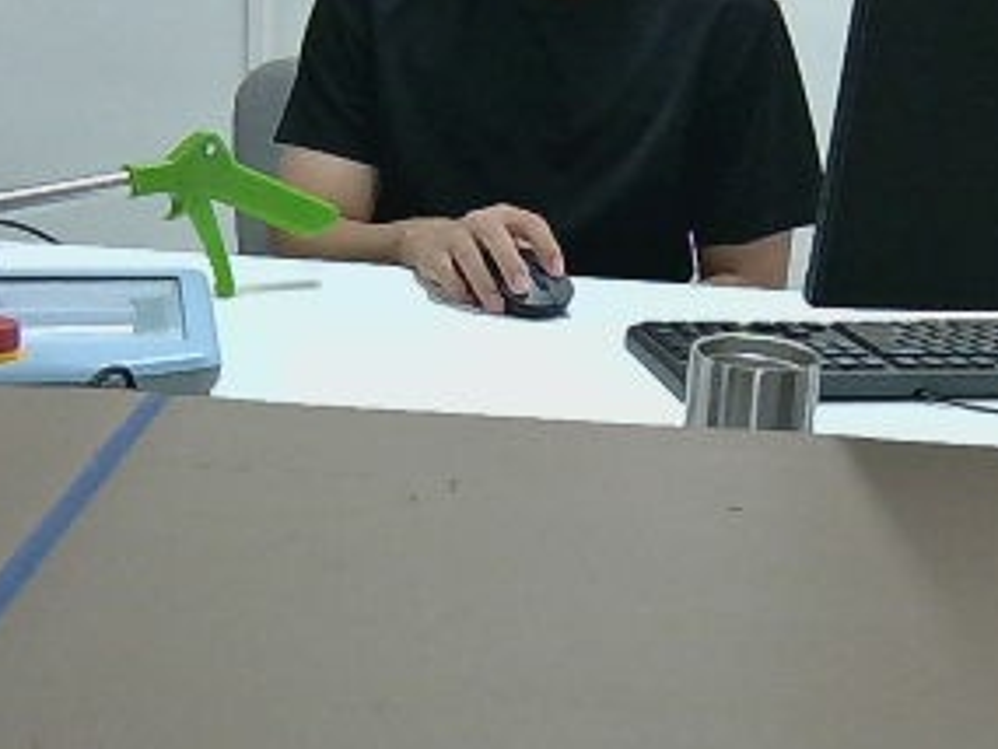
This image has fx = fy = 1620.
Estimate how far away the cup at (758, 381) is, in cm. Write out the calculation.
True size ≈ 5.6 cm
Endpoints: (688, 381), (817, 381)
Size in the image = 817 - 688 = 129 px
Depth = focal length · true size / size in the image = 1620 · 5.6 / 129 = 70.3 cm
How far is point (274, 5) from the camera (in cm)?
243.3
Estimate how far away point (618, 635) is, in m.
0.474
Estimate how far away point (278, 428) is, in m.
0.623
